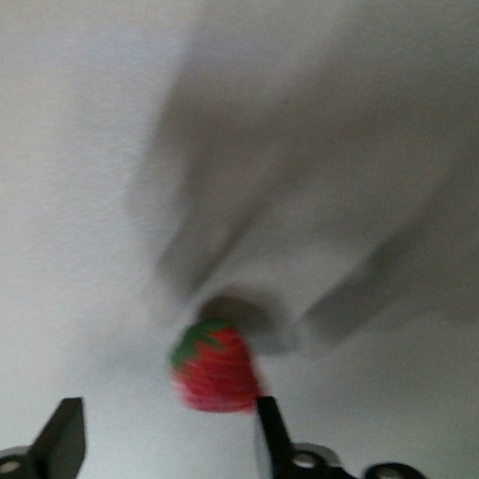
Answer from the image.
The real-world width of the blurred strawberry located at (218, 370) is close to 3.0 cm.
